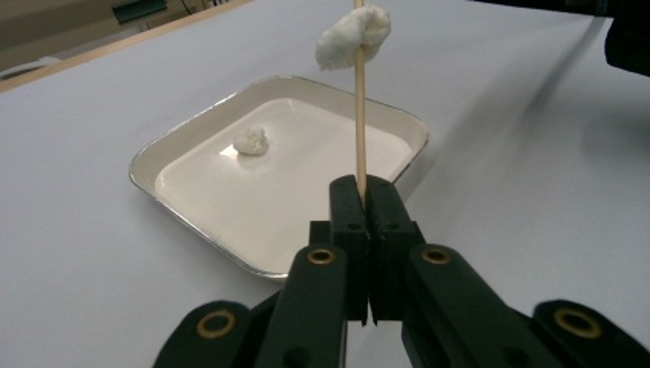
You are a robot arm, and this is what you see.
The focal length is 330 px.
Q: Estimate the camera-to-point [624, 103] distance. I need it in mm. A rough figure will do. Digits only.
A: 256
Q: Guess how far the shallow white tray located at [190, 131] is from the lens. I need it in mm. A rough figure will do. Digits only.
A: 236
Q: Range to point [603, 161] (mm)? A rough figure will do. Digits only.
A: 212
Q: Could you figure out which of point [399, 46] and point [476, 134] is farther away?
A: point [399, 46]
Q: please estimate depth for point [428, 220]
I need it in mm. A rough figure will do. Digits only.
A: 186
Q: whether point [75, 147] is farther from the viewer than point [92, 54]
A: no
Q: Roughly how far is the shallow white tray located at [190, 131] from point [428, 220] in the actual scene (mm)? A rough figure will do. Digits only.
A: 171
